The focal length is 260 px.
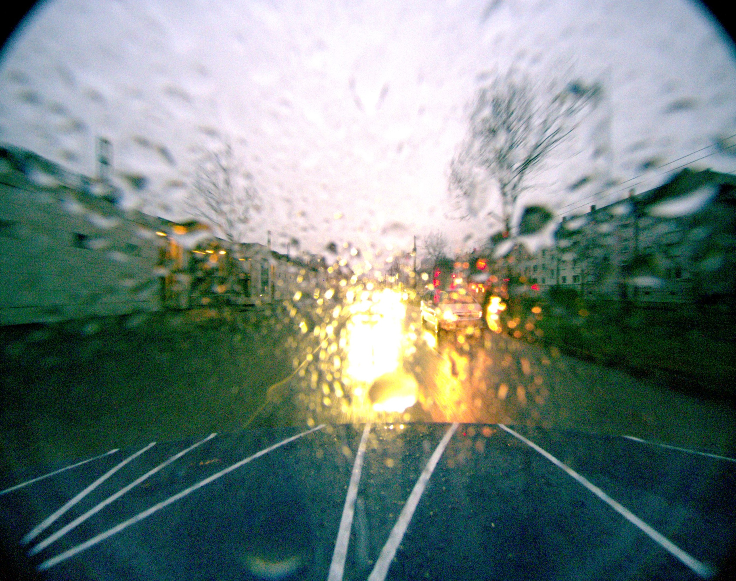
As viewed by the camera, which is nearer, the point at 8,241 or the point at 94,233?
the point at 8,241

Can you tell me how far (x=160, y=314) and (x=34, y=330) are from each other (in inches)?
224

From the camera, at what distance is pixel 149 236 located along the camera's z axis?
14.3 metres

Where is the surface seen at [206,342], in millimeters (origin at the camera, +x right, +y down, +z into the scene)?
(-5034, 1523, 7975)

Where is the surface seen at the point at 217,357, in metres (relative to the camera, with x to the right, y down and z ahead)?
(-3.74, 1.59, 6.36)

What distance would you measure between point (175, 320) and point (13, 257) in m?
5.30

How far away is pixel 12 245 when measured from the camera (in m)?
8.93

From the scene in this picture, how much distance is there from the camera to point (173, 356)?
21.0ft

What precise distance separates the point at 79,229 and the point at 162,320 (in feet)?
15.9

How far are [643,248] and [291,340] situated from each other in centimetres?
4967

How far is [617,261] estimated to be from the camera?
39452mm

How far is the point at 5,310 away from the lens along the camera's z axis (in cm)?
876

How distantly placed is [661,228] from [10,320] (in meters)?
57.0

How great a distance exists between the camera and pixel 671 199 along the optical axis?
32.7 metres

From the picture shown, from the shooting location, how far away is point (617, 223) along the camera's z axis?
39.5 meters

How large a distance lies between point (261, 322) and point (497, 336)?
10.1 meters

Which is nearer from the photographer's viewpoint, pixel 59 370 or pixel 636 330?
pixel 59 370

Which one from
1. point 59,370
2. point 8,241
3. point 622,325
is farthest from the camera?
point 622,325

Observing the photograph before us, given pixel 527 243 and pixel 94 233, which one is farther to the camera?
pixel 527 243

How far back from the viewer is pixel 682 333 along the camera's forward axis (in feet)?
28.7

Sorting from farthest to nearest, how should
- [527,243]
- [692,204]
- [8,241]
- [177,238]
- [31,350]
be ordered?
[527,243], [692,204], [177,238], [8,241], [31,350]

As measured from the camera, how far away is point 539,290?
191 ft

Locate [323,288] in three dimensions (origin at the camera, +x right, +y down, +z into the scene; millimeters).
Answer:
(-11660, -1190, 65915)
